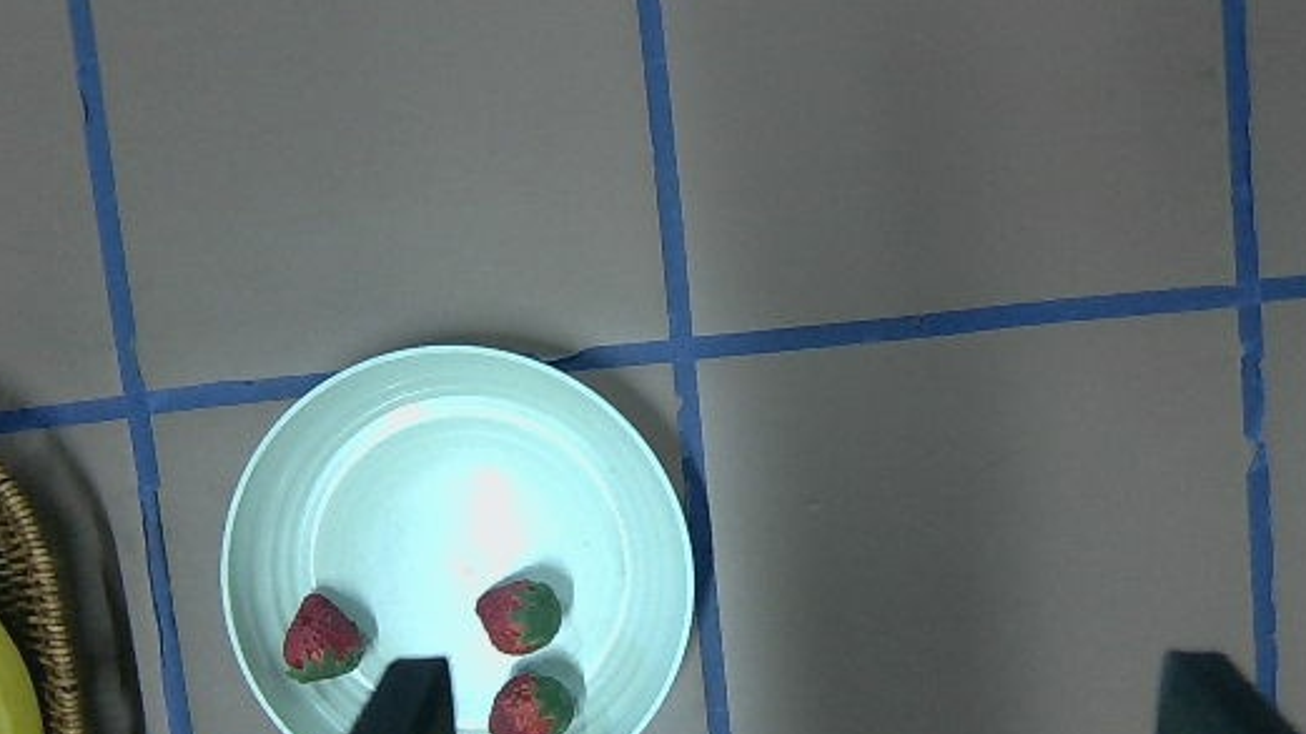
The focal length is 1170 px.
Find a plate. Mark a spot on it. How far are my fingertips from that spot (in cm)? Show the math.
Where the fingertips would meet: pixel (804, 690), depth ≈ 15.9 cm
Plate: pixel (437, 472), depth ≈ 50.1 cm
Ahead = object depth − fingertip depth = 50.1 − 15.9 = 34.2 cm
Right of the fingertips ≈ -13.2 cm
Down from the fingertips ≈ -1.0 cm
Straight-line distance = √(ahead² + right² + down²) = √(34.2² + (-13.2)² + (-1.0)²) = 36.7 cm
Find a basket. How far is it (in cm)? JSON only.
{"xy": [26, 564], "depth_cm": 48.7}
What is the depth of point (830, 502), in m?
0.504
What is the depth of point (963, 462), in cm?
50.1
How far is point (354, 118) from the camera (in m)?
0.491
